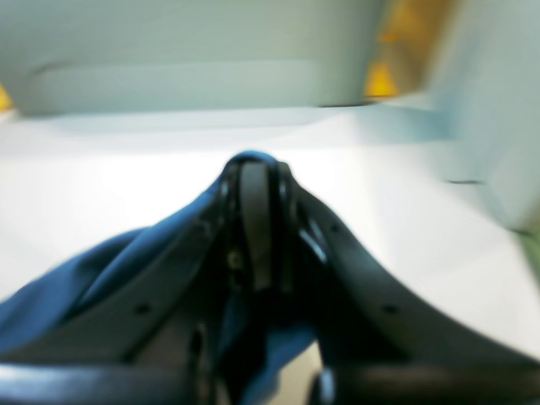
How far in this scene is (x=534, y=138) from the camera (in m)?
0.38

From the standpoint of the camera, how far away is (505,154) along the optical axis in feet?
1.39

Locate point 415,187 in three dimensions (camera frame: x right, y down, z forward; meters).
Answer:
(0.224, -0.023, 0.474)

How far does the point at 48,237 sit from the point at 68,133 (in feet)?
0.84

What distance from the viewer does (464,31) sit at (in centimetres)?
50.2

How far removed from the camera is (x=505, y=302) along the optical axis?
351 mm

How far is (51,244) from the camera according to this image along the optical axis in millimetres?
409

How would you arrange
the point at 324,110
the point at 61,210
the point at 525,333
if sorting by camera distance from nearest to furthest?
the point at 525,333, the point at 61,210, the point at 324,110

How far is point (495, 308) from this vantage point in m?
0.35

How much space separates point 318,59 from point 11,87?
58.3 cm

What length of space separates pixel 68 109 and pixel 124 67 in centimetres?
16.3

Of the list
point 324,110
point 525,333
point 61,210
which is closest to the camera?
point 525,333

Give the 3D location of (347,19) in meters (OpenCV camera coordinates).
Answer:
(0.128, -0.303, 0.511)

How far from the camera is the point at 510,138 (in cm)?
41.4

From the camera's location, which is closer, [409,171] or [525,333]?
[525,333]

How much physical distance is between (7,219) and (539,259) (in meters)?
0.72

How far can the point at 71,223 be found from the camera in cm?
43.5

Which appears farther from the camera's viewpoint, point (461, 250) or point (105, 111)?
point (105, 111)

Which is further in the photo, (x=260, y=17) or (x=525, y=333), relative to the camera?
(x=260, y=17)

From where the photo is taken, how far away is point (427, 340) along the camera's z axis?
5.0 cm

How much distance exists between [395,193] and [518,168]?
0.505 ft

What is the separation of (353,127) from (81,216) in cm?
48.0

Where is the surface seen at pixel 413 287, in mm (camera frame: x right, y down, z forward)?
(170, 100, 365)
